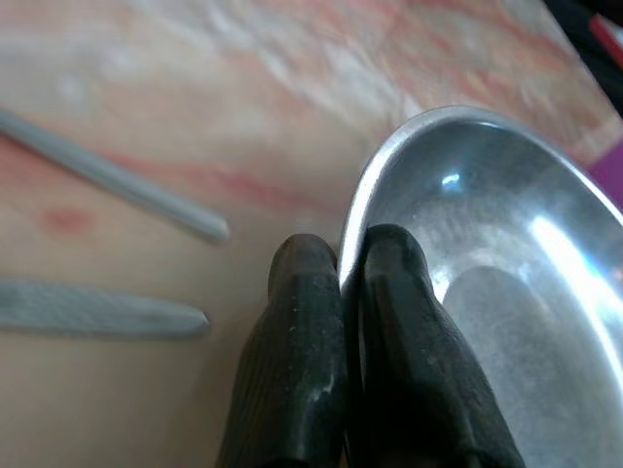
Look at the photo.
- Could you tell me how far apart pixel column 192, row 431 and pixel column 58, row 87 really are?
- 12.0 cm
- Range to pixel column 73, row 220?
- 11.1 cm
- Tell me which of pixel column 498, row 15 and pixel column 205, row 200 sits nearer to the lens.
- Pixel column 205, row 200
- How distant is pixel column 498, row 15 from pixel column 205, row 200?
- 45.9 cm
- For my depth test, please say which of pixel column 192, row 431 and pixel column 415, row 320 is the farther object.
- Pixel column 192, row 431
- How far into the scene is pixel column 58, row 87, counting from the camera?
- 13.3 cm
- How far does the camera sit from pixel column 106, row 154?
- 12.7 cm
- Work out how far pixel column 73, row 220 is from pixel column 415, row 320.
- 9.9 cm
